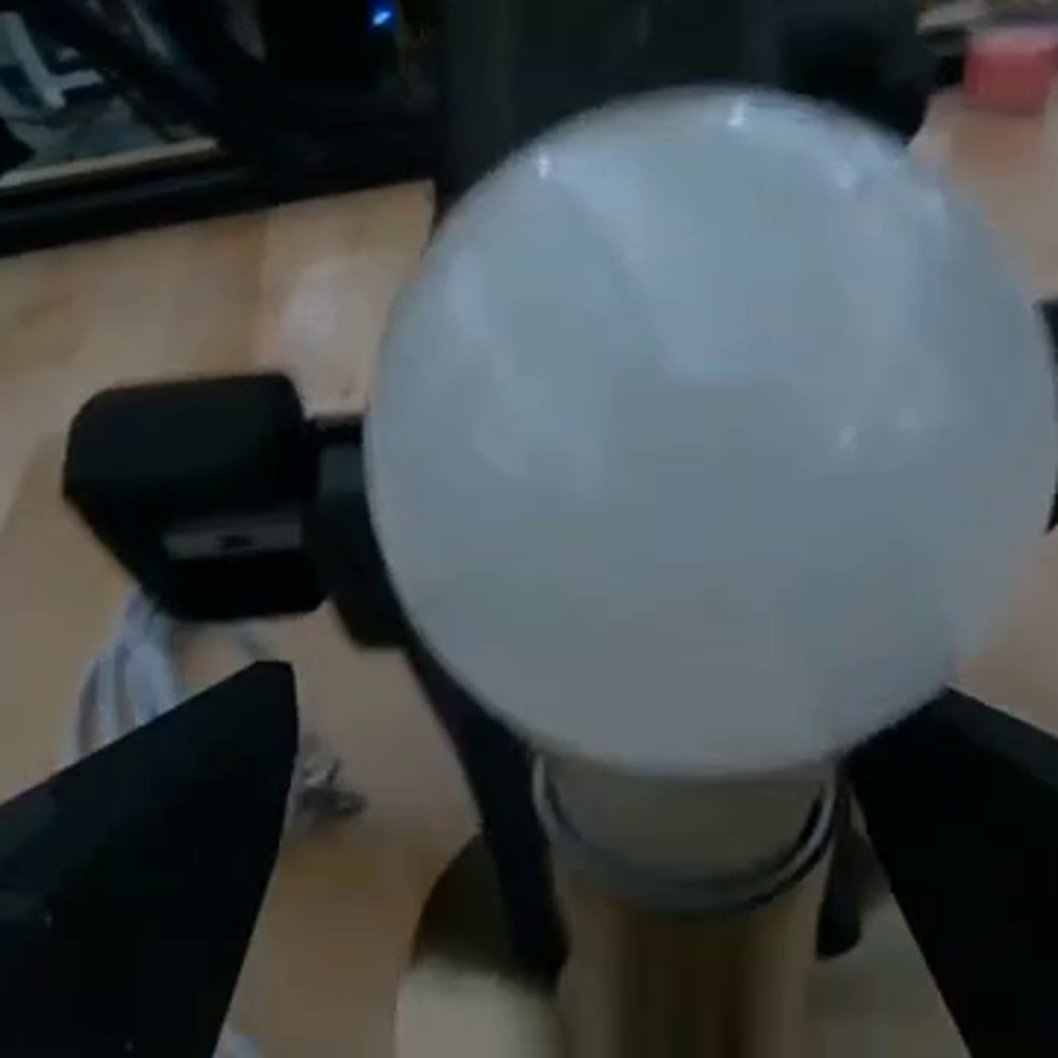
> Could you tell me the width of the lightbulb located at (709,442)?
Around 5.2 cm
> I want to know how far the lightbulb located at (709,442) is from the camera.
Around 6.7 cm
